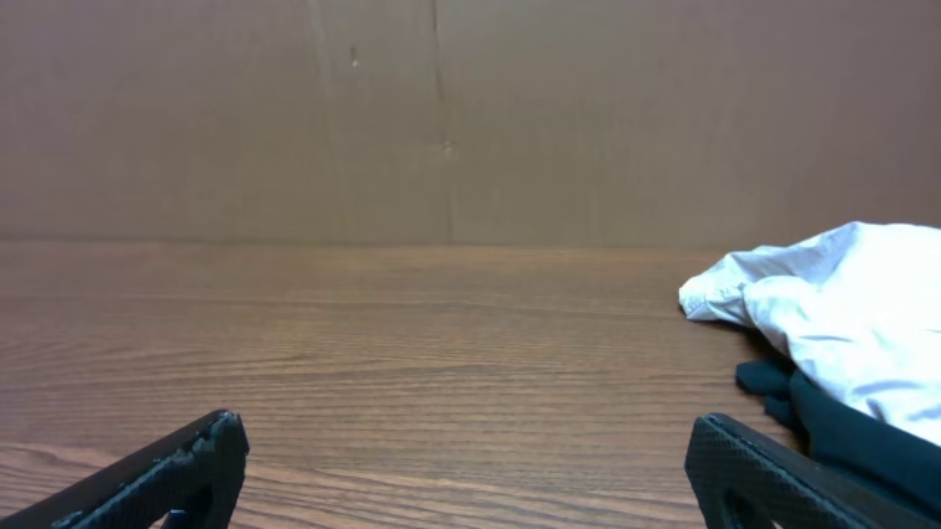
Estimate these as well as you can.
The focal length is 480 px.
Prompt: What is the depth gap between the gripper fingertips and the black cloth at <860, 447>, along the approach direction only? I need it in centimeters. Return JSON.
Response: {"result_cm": 11.7}

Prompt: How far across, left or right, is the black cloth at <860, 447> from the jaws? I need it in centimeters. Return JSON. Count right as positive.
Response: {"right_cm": 20.8}

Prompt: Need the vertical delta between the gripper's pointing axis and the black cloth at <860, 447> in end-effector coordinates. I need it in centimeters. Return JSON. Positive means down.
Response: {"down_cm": 12.2}

